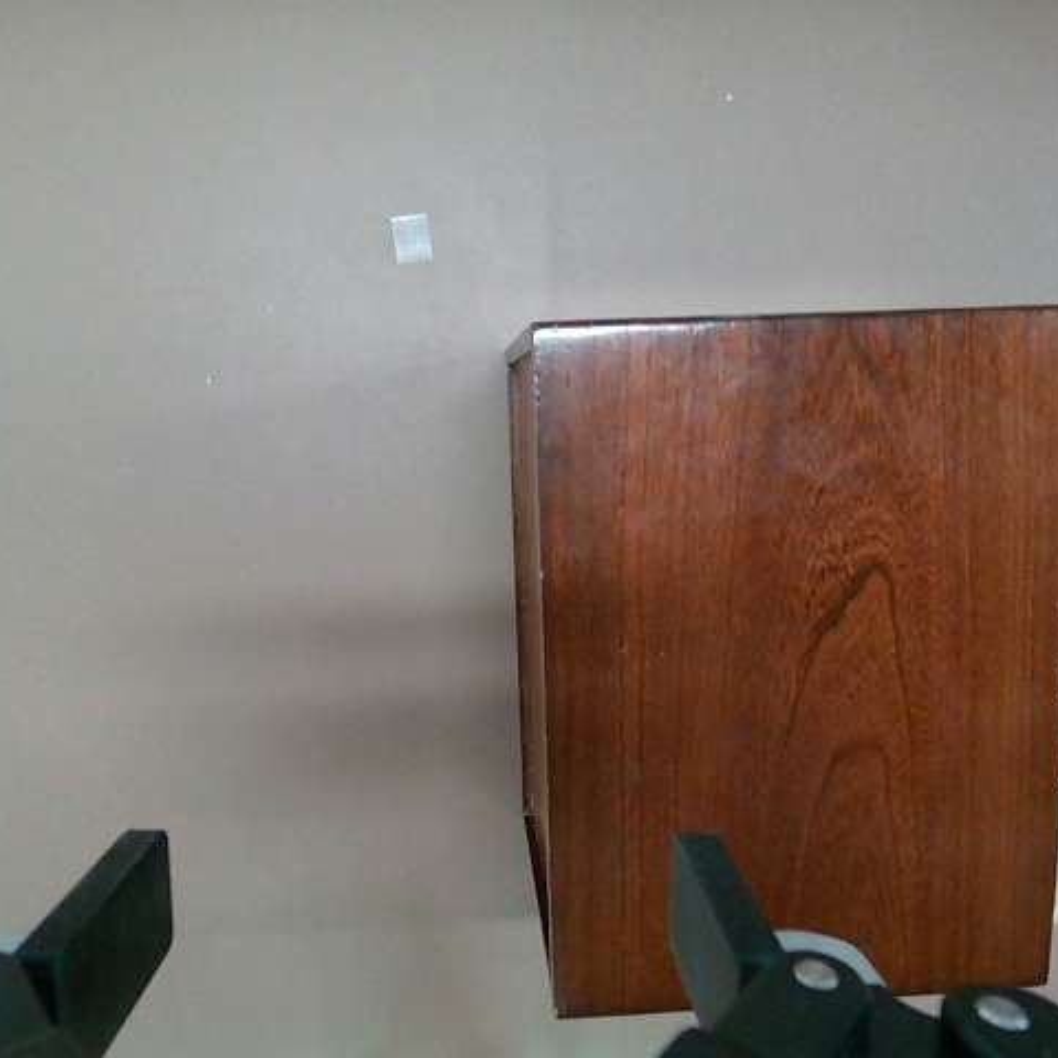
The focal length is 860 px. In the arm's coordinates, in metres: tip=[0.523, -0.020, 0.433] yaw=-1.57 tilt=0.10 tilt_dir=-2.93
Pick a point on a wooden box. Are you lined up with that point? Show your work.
Wooden box: pixel (794, 527)
Spot straight below the gripper: (448, 513)
Offset right in the image ≈ 0.162 m
Offset up in the image ≈ 0.023 m
Image right, in the arm's axes = (cos(yaw), sin(yaw)) = (cos(-1.57), sin(-1.57)) = (0.001, -1.000)
Image up, in the arm's axes = (-sin(yaw), cos(yaw)) = (1.000, 0.001)
Move = offset right × image right + offset up × image up = 0.162 × (0.001, -1.000) + 0.023 × (1.000, 0.001) = (0.023, -0.162) m
New position = tip + move = (0.523, -0.020) + (0.023, -0.162) = (0.546, -0.182) m
Distance to move = √(0.023² + (-0.162)²) = 0.164 m
Lined up (within 0.02 m)? 0.164 ≥ 0.02, so no
